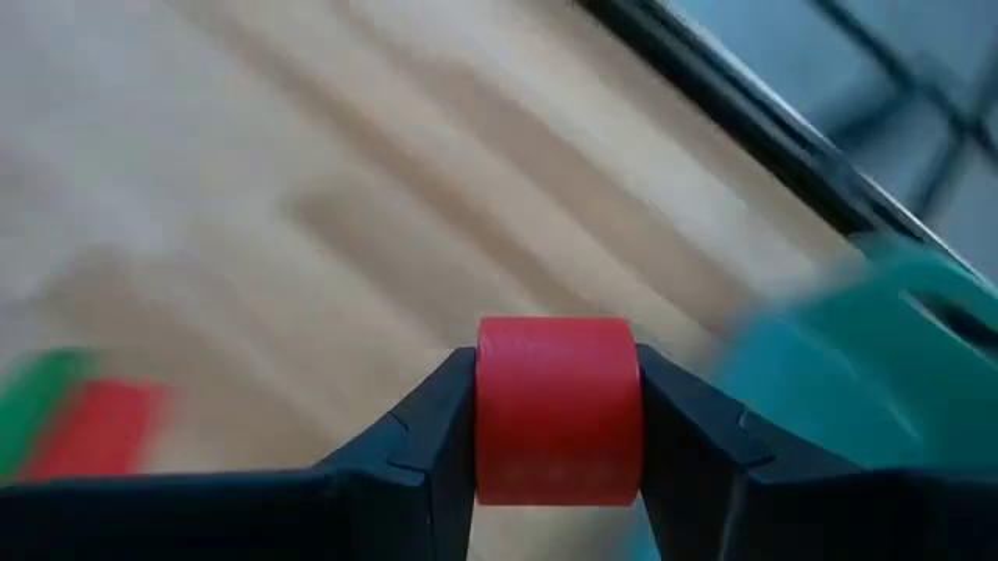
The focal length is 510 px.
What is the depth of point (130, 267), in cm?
20.4
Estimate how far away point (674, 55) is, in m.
0.263
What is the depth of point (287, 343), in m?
0.211
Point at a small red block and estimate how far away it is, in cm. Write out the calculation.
Pixel: (557, 409)
Edges: (559, 318), (559, 505)
Size in pixels = 505 − 318 = 187 px
Actual size ≈ 3.4 cm
Distance from the camera = focal length × actual size / size in pixels = 510 × 3.4 / 187 = 9.3 cm
